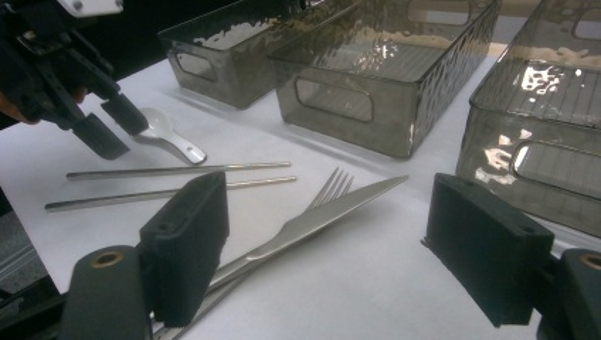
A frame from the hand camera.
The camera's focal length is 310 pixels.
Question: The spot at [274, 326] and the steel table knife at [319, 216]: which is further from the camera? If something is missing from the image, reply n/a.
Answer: the steel table knife at [319, 216]

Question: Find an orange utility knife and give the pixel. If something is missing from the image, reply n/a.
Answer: n/a

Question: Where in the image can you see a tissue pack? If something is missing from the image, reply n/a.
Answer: n/a

